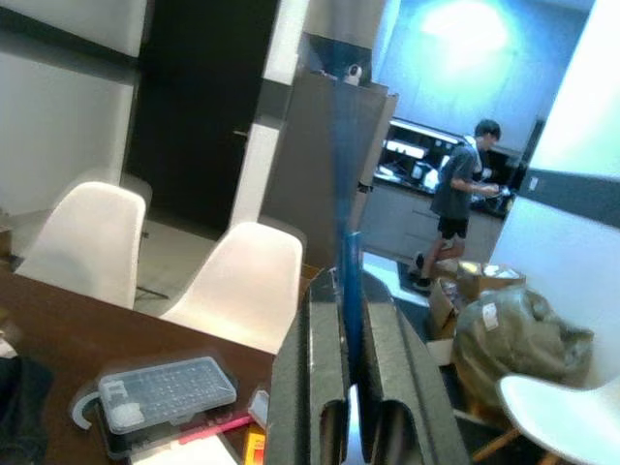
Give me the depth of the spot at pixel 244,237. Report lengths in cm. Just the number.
131.3
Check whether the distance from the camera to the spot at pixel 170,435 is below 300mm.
No.
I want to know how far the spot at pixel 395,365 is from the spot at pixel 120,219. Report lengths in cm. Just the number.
117.0
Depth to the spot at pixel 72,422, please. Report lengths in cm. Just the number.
49.1
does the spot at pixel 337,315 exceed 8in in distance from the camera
No.
